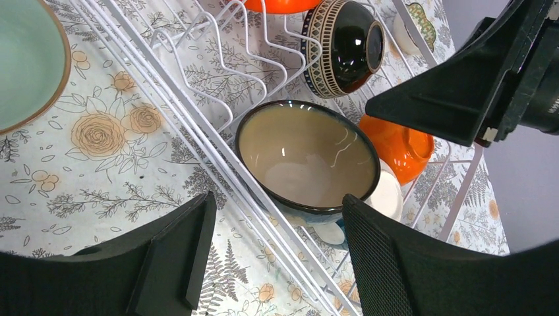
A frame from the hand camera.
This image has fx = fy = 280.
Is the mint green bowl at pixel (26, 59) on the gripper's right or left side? left
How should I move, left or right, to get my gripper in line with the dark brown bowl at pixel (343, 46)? right
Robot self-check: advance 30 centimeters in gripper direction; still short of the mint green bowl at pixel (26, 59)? no
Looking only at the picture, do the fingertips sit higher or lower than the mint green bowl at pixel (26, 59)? lower
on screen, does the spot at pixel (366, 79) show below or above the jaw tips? above
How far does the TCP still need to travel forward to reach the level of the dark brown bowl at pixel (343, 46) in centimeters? 18.9 centimeters
